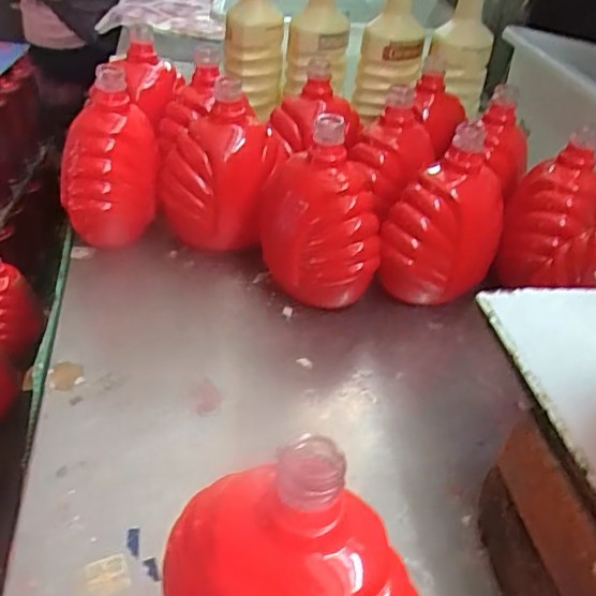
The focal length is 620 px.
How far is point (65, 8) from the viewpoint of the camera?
4.387 ft

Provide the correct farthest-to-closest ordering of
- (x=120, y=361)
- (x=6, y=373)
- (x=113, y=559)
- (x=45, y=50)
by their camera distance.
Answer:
(x=45, y=50), (x=6, y=373), (x=120, y=361), (x=113, y=559)

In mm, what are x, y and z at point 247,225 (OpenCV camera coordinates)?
(-53, -75, 637)

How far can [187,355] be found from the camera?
20.79 inches

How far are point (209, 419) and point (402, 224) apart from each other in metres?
0.24

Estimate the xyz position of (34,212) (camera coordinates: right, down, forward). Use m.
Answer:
(-0.621, -0.201, 1.452)

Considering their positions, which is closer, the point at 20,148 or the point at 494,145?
the point at 494,145

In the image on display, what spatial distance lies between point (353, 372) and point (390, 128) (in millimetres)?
248

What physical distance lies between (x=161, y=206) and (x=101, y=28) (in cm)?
87.4

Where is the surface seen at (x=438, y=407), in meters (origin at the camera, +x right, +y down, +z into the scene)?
(0.114, 0.089, 0.498)

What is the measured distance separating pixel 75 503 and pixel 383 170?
0.41m

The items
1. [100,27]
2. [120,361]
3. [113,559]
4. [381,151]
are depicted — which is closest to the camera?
[113,559]

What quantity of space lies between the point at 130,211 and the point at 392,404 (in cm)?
32.3

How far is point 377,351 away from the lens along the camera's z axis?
548 millimetres

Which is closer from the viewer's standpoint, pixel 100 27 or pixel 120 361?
pixel 120 361

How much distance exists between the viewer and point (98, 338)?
1.749 feet

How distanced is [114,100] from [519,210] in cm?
39.9

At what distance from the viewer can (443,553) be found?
0.40 meters

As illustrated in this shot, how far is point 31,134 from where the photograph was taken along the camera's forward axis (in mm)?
1337

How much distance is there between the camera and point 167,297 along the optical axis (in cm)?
59.8

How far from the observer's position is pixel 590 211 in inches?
22.01

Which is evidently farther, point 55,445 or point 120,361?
point 120,361

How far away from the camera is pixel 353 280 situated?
0.56 meters
